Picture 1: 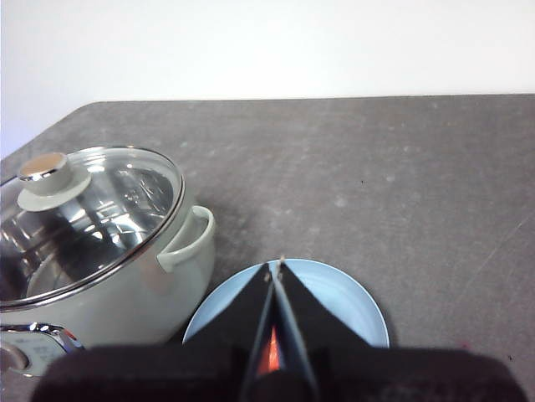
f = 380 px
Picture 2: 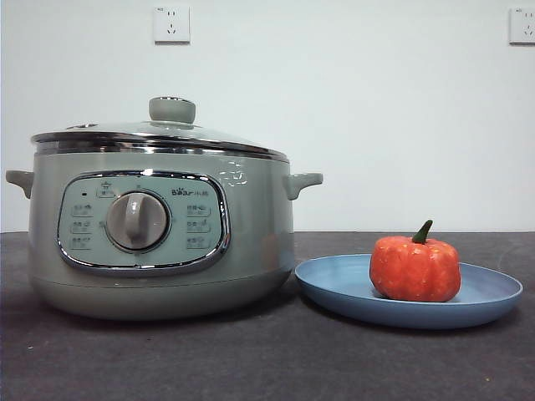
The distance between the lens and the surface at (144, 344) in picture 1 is 36.2 cm.
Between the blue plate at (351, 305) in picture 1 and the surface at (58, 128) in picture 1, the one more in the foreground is the blue plate at (351, 305) in picture 1.
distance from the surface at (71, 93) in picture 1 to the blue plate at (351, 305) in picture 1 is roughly 98.9 cm
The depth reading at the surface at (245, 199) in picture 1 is 58.3 cm.
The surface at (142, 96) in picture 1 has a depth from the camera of 97.6 cm.
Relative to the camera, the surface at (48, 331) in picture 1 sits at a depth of 31.1 cm.
